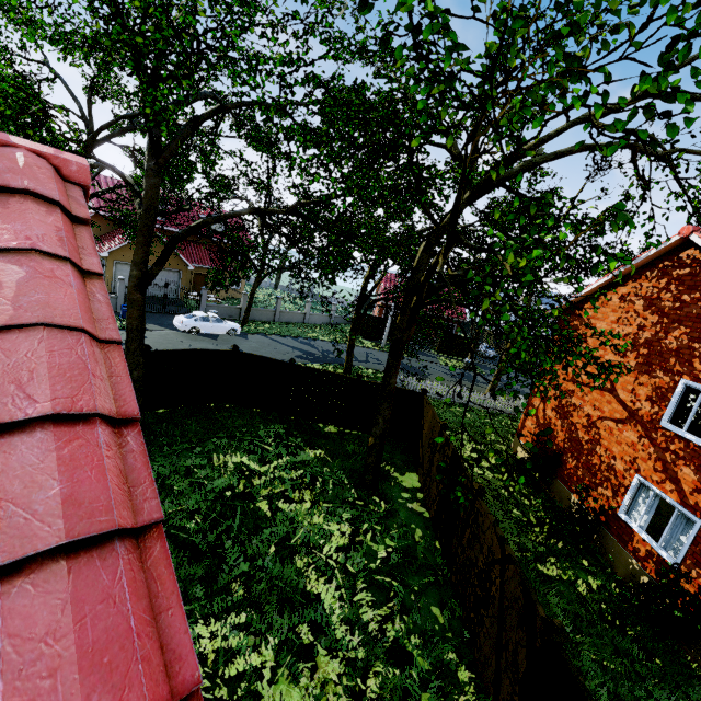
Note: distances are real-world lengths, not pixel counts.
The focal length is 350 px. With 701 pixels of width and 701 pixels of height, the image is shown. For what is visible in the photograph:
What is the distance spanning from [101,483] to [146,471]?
18cm

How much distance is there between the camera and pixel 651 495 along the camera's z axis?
9719 millimetres

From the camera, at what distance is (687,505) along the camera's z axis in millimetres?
8742

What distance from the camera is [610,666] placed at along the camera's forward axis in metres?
7.37

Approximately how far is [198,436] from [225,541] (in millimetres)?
4798

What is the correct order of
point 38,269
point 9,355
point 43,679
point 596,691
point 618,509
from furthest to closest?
point 618,509, point 596,691, point 38,269, point 9,355, point 43,679

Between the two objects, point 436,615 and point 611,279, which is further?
point 611,279

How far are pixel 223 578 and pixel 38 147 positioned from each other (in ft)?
26.9

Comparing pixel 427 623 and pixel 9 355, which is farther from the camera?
pixel 427 623

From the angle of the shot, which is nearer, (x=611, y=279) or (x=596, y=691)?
(x=596, y=691)

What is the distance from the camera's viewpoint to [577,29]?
2.92m

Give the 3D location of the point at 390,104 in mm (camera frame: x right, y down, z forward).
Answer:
(953, -5865, 8359)

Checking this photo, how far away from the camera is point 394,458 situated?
13.9 metres

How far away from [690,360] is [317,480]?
1115 cm

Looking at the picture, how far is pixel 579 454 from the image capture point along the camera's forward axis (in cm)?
1265

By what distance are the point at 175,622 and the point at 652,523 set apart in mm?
16121

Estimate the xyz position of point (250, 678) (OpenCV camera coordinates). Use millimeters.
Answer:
(-1673, 5477, 5852)

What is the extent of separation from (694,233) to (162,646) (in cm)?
1411

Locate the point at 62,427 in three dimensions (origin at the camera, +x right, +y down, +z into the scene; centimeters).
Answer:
(-97, 26, 119)

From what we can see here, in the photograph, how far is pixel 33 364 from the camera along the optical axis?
126cm

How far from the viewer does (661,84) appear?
2947 millimetres

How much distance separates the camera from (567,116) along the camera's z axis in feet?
11.1

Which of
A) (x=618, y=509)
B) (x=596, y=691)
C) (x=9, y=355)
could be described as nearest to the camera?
(x=9, y=355)
